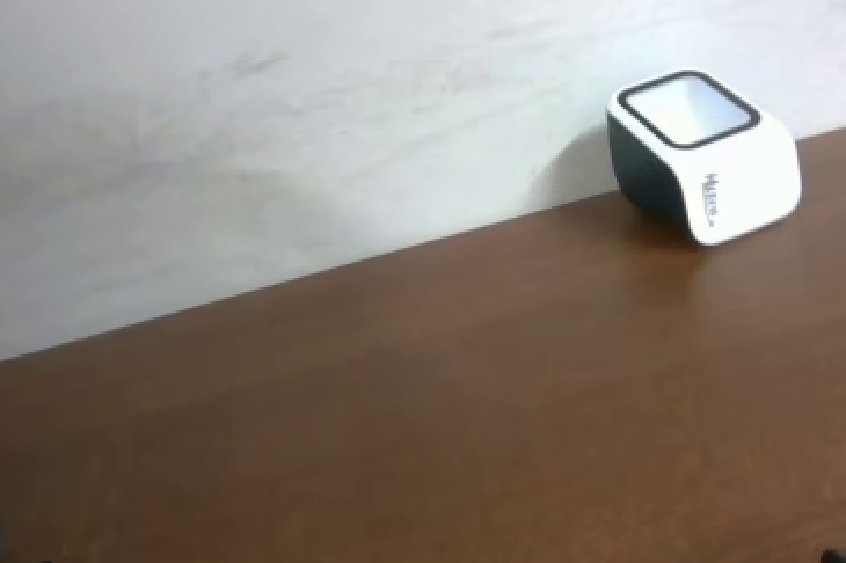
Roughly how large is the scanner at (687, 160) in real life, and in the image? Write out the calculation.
Actual span ≈ 12.0 cm
Edge pixels: (617, 184), (787, 128)
Apparent span = √((787 − 617)² + (184 − 128)²) = 179 px
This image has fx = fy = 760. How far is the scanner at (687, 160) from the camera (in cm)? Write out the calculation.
Depth = focal length × actual span ÷ apparent span = 760 × 12.0 ÷ 179 = 50.9 cm
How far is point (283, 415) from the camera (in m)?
0.447
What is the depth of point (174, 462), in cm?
43.1
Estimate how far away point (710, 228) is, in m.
0.492
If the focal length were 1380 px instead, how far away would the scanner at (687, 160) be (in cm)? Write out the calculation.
Depth = focal length × actual span ÷ apparent span = 1380 × 12.0 ÷ 179 = 92.5 cm
